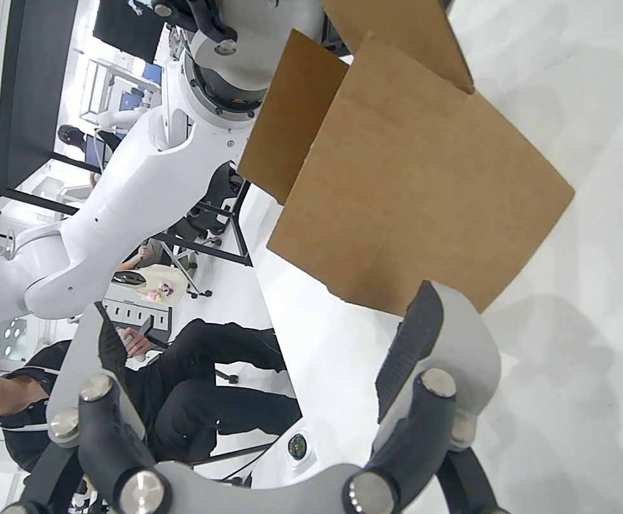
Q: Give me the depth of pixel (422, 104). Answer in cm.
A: roughly 10.5 centimetres
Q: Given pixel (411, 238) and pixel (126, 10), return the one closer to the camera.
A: pixel (411, 238)
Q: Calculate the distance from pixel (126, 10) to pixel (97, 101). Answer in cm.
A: roughly 113.1 centimetres
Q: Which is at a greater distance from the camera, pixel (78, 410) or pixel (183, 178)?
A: pixel (183, 178)
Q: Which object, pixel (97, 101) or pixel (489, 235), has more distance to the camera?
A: pixel (97, 101)
